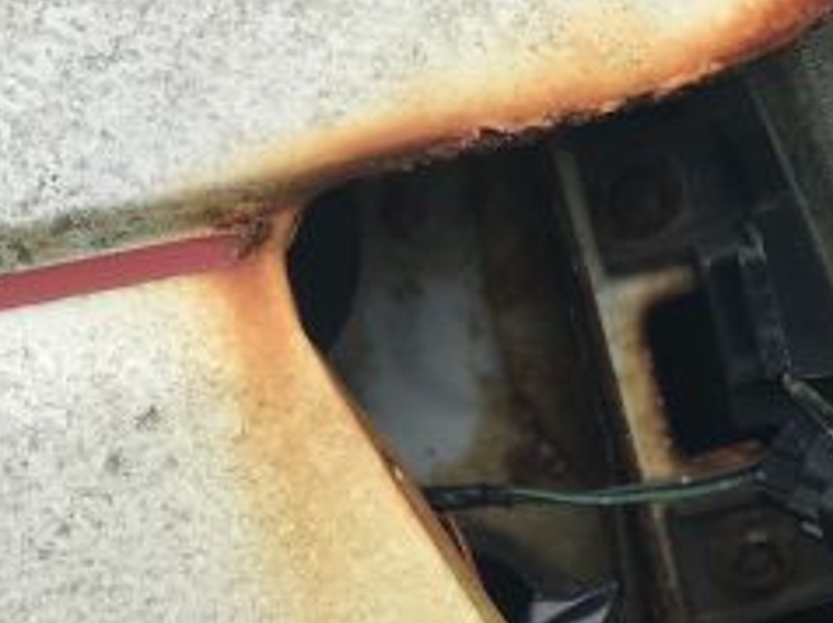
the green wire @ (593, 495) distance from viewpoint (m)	0.82
